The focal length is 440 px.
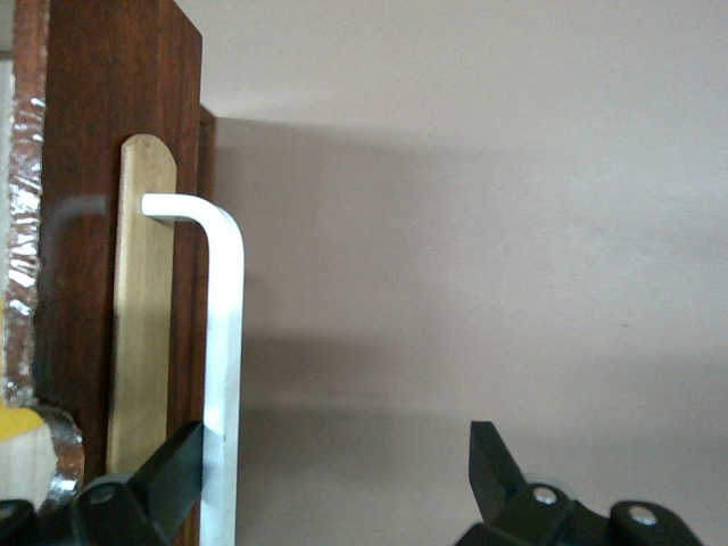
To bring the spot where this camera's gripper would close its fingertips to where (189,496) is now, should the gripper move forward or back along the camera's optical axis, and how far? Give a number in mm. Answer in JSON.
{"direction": "back", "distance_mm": 30}

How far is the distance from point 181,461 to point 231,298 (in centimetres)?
5.1

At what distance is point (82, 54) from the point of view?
5.35 inches

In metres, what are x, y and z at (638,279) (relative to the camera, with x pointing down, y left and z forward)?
(0.001, -0.163, 0.264)

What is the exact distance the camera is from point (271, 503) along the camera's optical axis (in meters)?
0.294

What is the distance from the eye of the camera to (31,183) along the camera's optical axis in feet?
0.400

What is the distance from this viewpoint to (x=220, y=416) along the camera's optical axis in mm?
144

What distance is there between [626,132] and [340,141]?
0.179 meters

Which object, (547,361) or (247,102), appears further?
(247,102)

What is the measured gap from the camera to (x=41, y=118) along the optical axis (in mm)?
123

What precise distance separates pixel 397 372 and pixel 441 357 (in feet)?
0.098

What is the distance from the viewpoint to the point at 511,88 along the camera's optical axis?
28.1cm

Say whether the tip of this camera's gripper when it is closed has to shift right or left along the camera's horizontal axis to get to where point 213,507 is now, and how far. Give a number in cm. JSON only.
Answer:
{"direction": "left", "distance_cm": 4.0}

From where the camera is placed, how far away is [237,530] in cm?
29.7

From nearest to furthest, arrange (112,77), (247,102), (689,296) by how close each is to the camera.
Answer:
1. (112,77)
2. (689,296)
3. (247,102)

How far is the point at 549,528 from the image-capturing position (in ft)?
0.304

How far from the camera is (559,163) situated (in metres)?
0.274

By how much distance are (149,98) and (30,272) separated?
7.9cm

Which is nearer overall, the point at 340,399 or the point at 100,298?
the point at 100,298

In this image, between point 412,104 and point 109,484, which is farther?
point 412,104

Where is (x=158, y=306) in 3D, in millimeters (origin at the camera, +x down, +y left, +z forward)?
(10, 77, 161)

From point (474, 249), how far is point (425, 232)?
0.033m

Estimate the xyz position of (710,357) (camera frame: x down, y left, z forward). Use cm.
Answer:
(4.7, -20.0, 25.5)

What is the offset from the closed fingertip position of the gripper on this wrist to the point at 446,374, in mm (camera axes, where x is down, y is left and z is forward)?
(-1, -60, 115)

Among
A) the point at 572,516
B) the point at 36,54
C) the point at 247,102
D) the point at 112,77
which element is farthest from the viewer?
the point at 247,102

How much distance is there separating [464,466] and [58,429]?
0.224m

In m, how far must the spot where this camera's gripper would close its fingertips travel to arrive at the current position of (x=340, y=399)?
0.126
